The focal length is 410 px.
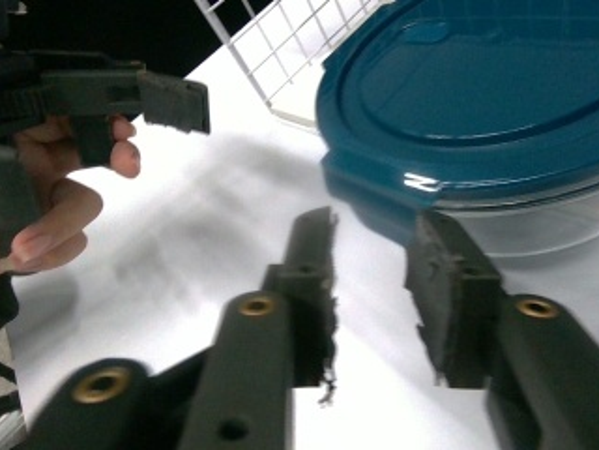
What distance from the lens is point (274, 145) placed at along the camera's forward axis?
0.325 m

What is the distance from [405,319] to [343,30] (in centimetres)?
30.6

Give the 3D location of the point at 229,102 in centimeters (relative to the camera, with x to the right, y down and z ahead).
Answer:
(-6.8, -12.0, 40.6)

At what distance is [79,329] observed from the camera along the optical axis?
295 millimetres

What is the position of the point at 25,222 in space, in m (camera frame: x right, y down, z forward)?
(-0.084, -0.001, 0.132)

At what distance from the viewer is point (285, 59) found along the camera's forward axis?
0.407 meters

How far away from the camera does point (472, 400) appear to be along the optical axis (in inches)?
6.06

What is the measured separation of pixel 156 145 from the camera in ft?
1.376

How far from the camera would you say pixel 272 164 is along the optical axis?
0.311 metres

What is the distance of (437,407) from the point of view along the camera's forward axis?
158 mm

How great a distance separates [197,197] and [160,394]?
272 millimetres

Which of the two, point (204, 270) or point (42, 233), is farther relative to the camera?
point (204, 270)

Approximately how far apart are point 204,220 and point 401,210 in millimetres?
188

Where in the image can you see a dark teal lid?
[534, 85]

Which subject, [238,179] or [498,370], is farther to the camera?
[238,179]

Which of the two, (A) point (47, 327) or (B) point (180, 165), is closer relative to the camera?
(A) point (47, 327)

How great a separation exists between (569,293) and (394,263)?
0.263ft

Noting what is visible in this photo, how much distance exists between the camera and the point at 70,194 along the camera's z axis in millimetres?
233
